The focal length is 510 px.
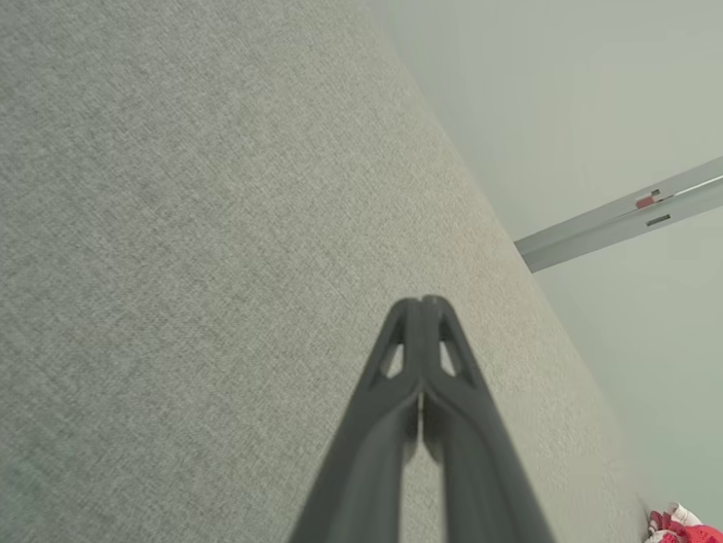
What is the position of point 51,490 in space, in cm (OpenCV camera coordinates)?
(-8.5, 6.0, 14.1)

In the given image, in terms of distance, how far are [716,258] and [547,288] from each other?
270mm

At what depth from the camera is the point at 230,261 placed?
20.4 centimetres

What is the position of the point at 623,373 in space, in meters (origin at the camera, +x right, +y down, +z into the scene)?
(0.516, 0.200, 0.936)

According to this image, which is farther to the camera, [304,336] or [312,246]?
[312,246]

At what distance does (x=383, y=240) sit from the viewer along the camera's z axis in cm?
28.9

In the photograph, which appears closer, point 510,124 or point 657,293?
point 510,124

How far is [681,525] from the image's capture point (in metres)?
0.49

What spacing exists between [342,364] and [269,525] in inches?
2.92

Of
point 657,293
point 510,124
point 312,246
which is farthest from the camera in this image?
point 657,293

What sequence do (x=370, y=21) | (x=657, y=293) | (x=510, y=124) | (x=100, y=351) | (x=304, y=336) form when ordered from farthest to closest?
(x=657, y=293) > (x=510, y=124) > (x=370, y=21) > (x=304, y=336) > (x=100, y=351)

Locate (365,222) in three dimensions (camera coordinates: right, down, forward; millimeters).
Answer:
(3, -27, 281)

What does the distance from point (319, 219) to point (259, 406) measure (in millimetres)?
100

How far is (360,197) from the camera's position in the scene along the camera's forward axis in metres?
0.29

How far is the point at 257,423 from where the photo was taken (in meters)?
0.19

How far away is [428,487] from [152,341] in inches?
5.91

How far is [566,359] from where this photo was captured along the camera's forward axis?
49.4 cm

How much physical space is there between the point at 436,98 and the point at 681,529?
631 millimetres

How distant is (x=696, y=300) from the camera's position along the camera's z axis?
0.80 meters

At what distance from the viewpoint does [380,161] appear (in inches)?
12.57

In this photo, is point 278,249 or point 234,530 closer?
point 234,530

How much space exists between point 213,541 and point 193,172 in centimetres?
13.6

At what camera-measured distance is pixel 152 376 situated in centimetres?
16.8
